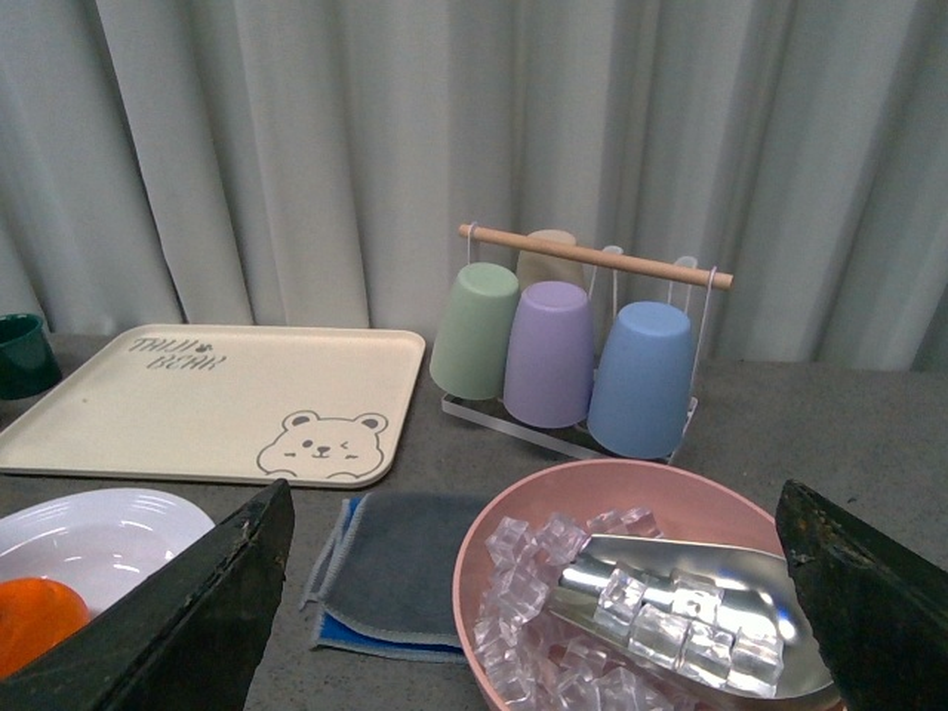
Operator: If the gripper moved left, as seen from its wrist camera, would that carry it toward the orange located at (x=40, y=611)?
Robot: yes
Operator: Counting pixel columns from the left edge, does the metal scoop located at (x=759, y=600) sit in a higher-numbered column than the orange located at (x=40, y=611)?
Robot: yes
Operator: The metal scoop located at (x=759, y=600) lands on which side, left or right, if the image is flipped side-to-side?
Robot: left
